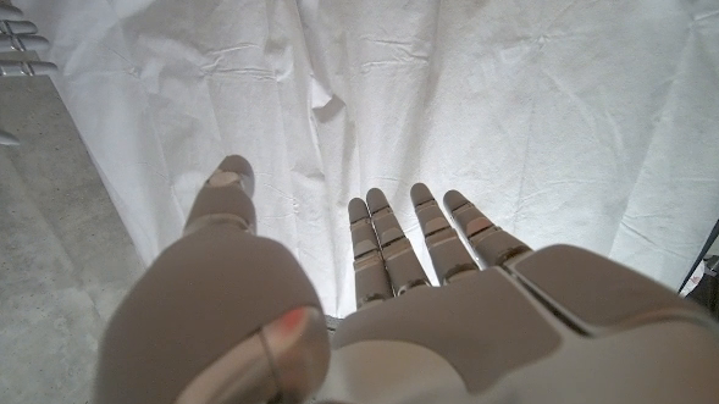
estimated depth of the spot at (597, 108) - 525 millimeters
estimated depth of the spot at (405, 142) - 636 millimeters
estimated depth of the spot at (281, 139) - 718 millimeters
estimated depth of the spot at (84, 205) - 858 millimeters
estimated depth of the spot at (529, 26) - 501 millimeters
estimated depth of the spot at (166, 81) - 706 millimeters
